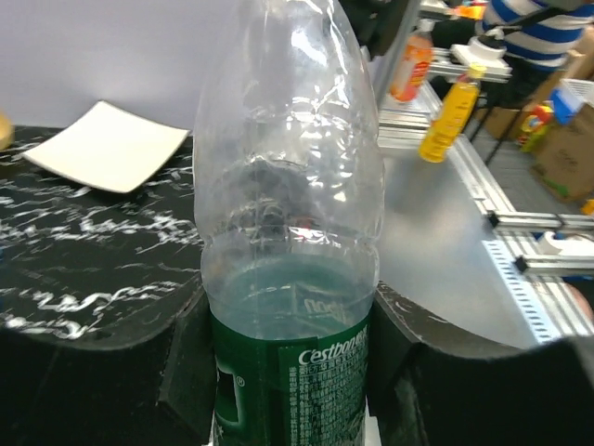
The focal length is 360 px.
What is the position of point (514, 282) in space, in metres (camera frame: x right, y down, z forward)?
(0.394, 0.103, 0.653)

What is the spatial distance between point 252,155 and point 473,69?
0.784m

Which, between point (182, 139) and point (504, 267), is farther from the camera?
point (182, 139)

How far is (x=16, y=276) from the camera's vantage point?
50.3 centimetres

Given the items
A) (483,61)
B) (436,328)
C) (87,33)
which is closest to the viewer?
(436,328)

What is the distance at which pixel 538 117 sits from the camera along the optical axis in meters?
2.552

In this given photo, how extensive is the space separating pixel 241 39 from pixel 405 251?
0.611 m

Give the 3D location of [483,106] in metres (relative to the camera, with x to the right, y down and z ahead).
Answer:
(0.744, -0.483, 1.445)

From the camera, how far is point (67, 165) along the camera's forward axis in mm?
634

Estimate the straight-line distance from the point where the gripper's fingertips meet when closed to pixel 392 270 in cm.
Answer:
50.4

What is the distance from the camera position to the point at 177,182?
0.676 meters

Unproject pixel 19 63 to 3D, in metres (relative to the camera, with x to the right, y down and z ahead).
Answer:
(-0.529, -0.308, 0.679)

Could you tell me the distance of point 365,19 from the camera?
466 millimetres

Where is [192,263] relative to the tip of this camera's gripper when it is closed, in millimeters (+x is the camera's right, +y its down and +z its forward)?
(-164, 39, 418)

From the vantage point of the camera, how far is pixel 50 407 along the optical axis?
4.2 cm

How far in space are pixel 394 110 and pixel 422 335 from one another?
39.44 inches

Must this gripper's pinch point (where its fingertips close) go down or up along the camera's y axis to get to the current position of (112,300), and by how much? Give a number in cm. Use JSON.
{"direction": "down", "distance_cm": 8.5}

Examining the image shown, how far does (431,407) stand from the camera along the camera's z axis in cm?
6.4

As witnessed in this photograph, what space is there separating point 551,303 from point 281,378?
0.716 meters

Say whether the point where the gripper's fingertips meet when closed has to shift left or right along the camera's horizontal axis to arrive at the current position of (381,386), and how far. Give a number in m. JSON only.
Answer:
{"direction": "right", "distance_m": 0.024}

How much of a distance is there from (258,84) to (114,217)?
0.588m

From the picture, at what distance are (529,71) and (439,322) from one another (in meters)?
1.651

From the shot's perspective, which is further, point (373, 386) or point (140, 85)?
point (140, 85)

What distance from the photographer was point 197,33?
68.3 cm

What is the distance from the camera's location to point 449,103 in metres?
0.763

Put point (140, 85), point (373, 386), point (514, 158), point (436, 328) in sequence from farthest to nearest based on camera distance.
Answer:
point (514, 158), point (140, 85), point (373, 386), point (436, 328)

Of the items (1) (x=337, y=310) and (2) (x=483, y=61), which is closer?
(1) (x=337, y=310)
